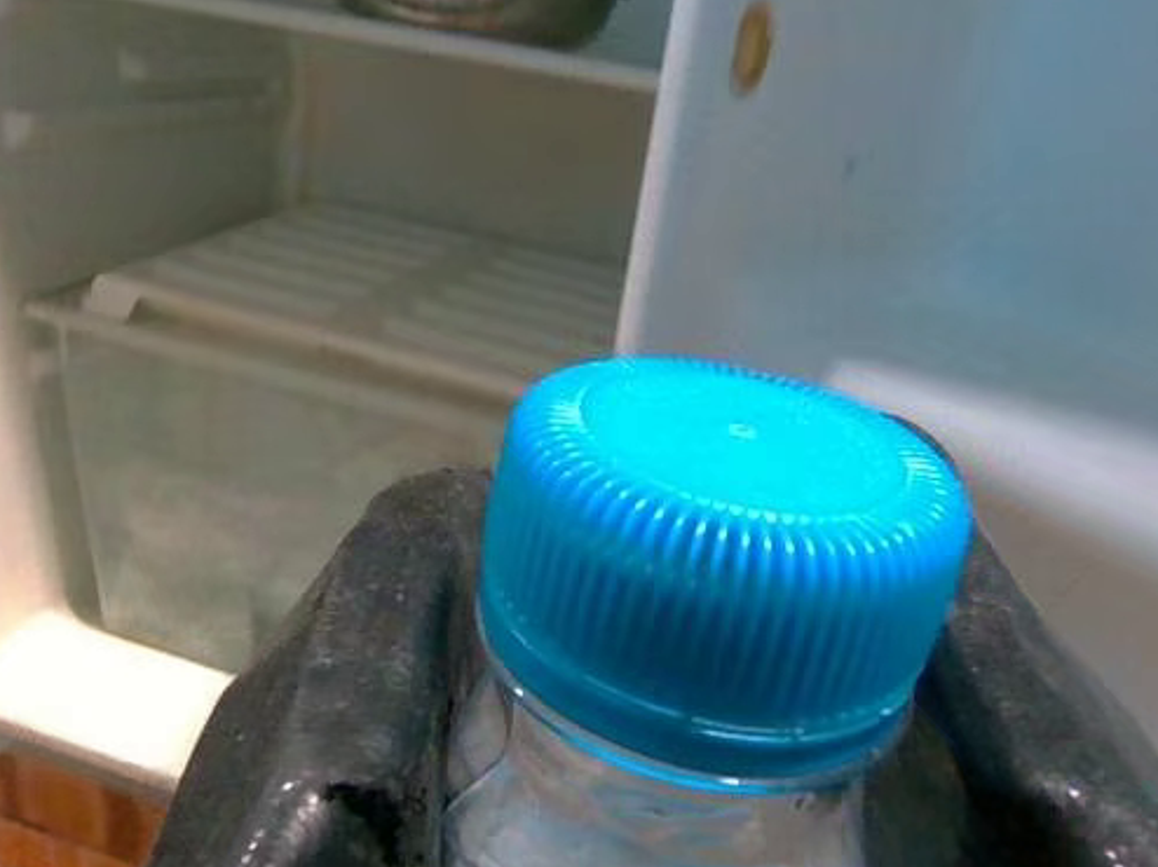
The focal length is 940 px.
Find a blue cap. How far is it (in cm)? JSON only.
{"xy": [727, 547], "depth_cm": 5.7}
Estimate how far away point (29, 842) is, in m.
0.62
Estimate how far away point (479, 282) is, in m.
0.59
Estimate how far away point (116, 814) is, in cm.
57.9
